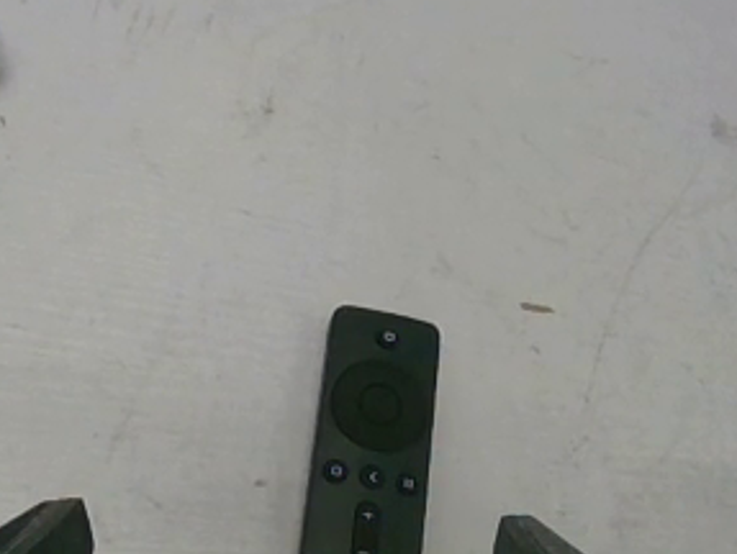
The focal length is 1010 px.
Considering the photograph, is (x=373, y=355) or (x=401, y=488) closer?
(x=401, y=488)

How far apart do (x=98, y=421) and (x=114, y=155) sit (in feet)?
0.329

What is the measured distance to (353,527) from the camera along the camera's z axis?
1.003 ft

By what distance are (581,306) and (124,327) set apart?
166mm

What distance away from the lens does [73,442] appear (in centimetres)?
30.9

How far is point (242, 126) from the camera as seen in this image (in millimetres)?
380

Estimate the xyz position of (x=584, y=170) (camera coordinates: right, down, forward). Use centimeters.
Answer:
(8.4, -4.1, 40.9)

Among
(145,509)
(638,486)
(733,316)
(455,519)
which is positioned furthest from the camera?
(733,316)

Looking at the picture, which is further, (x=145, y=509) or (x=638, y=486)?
(x=638, y=486)

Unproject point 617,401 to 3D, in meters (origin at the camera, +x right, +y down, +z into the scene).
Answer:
(0.089, 0.045, 0.364)

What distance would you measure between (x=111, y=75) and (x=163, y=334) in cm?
10.5

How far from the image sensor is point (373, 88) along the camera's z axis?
0.403 meters

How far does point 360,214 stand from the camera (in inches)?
14.75

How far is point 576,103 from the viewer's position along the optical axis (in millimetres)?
424

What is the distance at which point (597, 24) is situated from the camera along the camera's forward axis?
0.448m

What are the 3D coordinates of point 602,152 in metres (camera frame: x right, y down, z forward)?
(0.092, -0.048, 0.416)

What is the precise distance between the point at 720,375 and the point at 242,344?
0.178 metres

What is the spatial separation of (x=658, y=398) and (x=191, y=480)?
0.562 feet

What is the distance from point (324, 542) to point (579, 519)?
0.092 meters

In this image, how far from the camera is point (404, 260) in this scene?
0.370 m

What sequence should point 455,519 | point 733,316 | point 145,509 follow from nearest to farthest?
point 145,509 → point 455,519 → point 733,316

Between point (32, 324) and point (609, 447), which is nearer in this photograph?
point (32, 324)

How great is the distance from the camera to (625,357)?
0.373m
